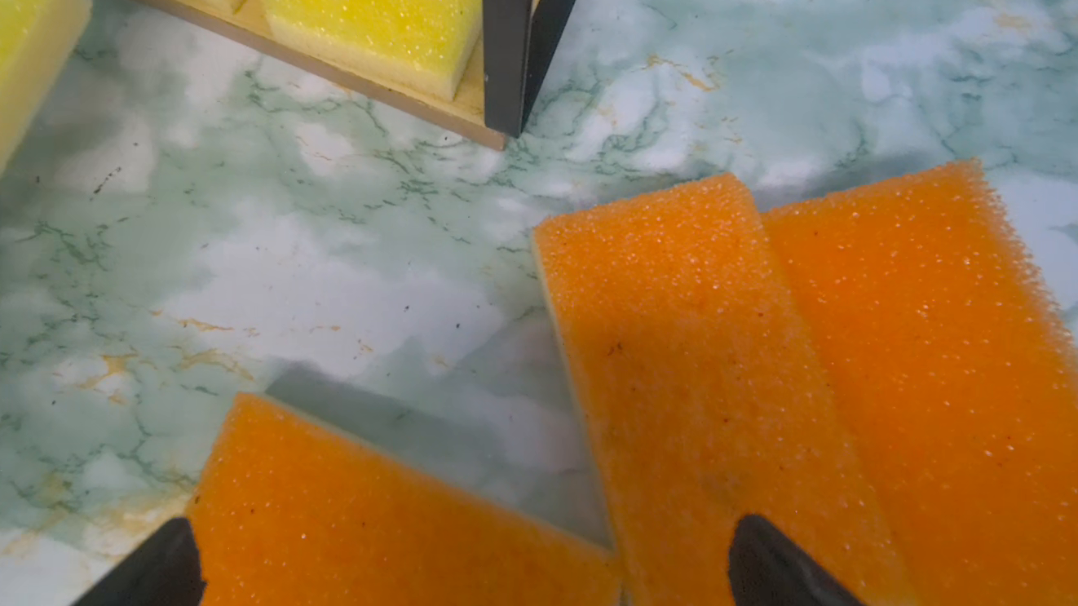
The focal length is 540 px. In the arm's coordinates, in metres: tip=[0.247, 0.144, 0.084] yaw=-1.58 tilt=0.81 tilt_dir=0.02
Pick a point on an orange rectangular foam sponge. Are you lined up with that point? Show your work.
Orange rectangular foam sponge: pixel (1036, 541)
Spot straight below the gripper: (463, 507)
Gap right in the image ≈ 0.146 m
Gap up in the image ≈ -0.008 m
Image right, in the arm's axes = (cos(yaw), sin(yaw)) = (cos(-1.58), sin(-1.58)) = (-0.009, -1.000)
Image up, in the arm's axes = (-sin(yaw), cos(yaw)) = (1.000, -0.009)
Move = gap right · image right + gap up · image up = 0.146 · (-0.009, -1.000) + (-0.008) · (1.000, -0.009) = (-0.009, -0.146) m
Target = tip + move = (0.247, 0.144) + (-0.009, -0.146) = (0.238, -0.002) m
Distance to move = √((-0.009)² + (-0.146)²) = 0.146 m
Lined up (within 0.02 m)? 0.146 ≥ 0.02, so no
